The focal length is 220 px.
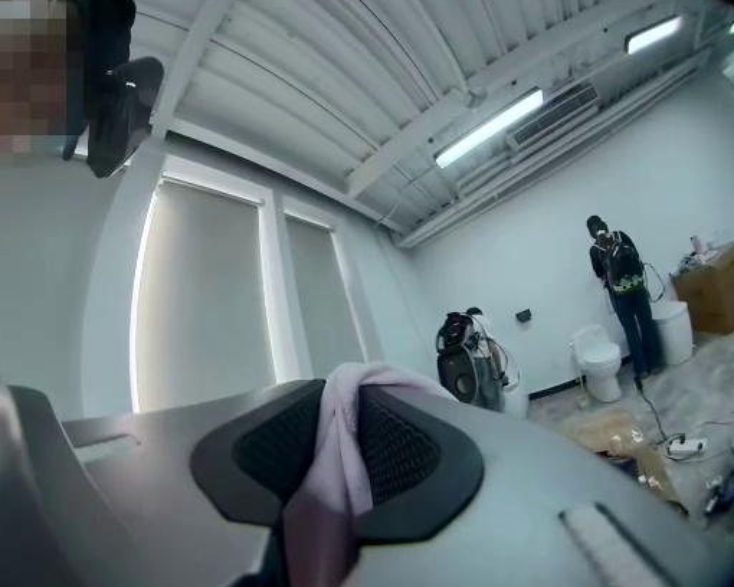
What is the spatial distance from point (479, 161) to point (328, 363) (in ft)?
8.74

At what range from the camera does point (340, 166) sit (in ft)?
5.88

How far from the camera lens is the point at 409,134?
1537mm

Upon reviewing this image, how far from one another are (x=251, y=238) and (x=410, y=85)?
5.487 ft

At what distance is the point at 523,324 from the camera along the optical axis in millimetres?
2237

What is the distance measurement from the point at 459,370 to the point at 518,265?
1.57 meters

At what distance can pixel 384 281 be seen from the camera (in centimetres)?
222.2

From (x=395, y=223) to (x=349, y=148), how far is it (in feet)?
3.89

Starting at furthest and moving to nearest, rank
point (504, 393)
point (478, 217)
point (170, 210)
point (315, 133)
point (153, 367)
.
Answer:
point (478, 217) > point (504, 393) > point (315, 133) > point (170, 210) > point (153, 367)

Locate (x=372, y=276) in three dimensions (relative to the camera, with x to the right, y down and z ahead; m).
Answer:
(0.050, -0.158, 2.067)

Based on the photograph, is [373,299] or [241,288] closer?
[241,288]

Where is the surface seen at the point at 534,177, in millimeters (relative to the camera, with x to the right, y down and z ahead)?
(2040, -1328, 2060)

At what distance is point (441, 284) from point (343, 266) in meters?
1.50

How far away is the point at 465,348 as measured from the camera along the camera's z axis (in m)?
1.53

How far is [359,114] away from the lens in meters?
1.36

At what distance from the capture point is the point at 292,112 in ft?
3.87

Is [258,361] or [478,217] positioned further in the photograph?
[478,217]

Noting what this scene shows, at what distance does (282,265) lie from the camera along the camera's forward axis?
4.234ft

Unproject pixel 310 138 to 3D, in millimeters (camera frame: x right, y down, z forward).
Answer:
(-431, -1223, 1428)

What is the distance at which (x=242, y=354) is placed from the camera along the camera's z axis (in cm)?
107.0

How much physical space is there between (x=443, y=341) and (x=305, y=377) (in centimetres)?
115.9

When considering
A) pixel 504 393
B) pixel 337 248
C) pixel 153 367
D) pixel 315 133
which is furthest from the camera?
pixel 337 248

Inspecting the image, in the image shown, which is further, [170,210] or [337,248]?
[337,248]
